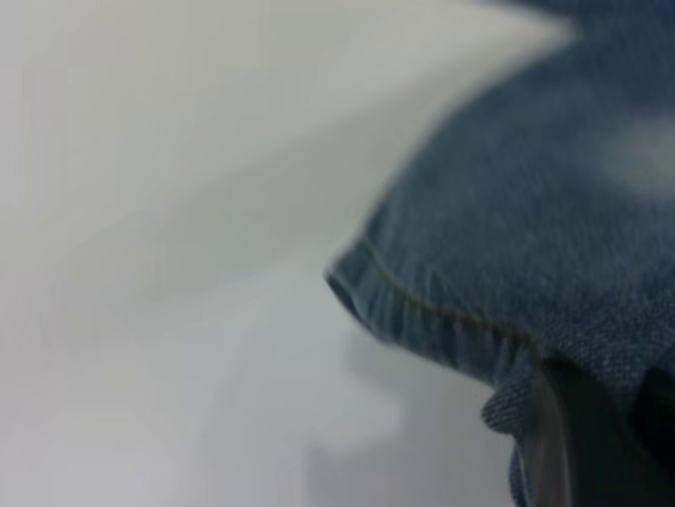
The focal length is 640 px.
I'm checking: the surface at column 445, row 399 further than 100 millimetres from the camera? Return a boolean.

true

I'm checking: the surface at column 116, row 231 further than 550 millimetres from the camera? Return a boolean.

false

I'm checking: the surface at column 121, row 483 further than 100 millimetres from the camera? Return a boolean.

true

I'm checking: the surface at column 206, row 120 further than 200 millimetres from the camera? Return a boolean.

true

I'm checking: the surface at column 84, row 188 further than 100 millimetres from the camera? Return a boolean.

true

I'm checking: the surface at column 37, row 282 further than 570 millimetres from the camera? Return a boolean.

false

